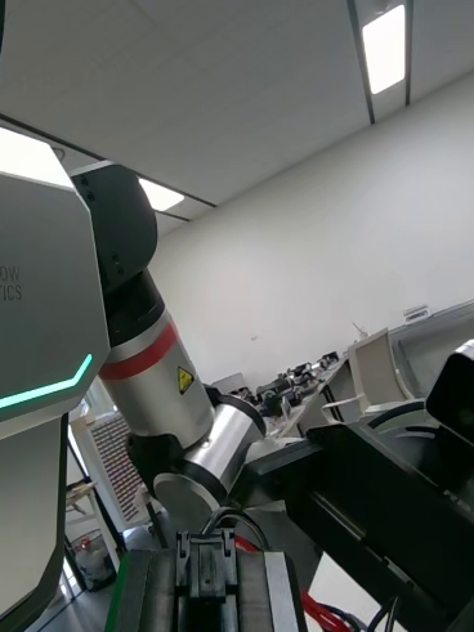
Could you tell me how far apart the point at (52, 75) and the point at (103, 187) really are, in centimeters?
About 244.0 cm.
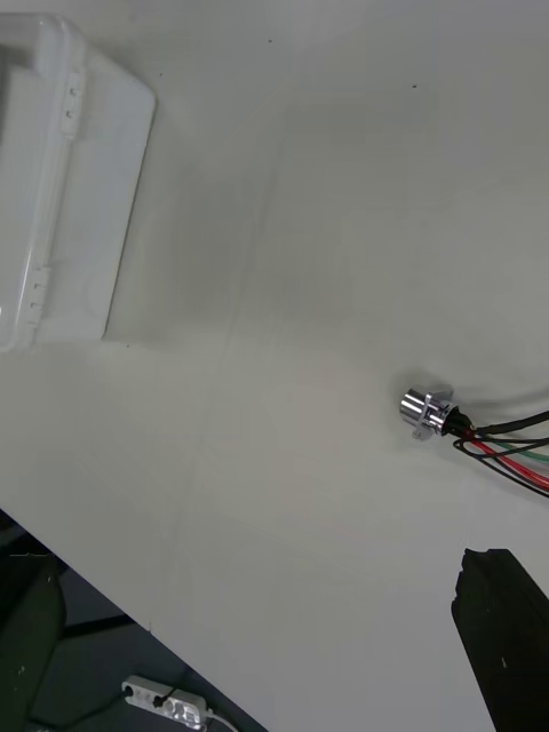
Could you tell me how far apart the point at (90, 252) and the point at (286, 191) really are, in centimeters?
About 17.9 cm.
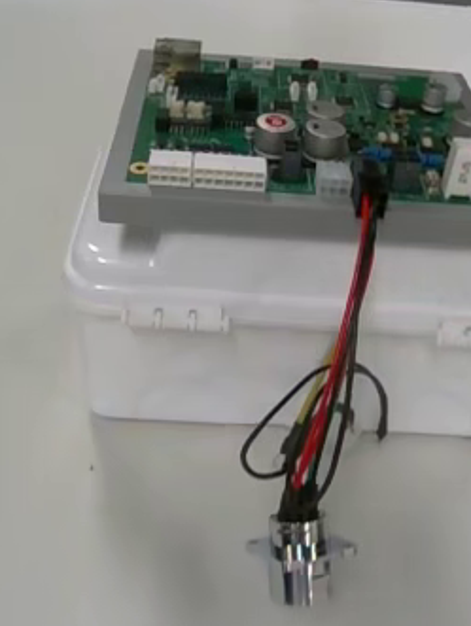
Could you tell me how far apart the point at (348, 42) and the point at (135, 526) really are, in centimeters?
About 69.6 cm.
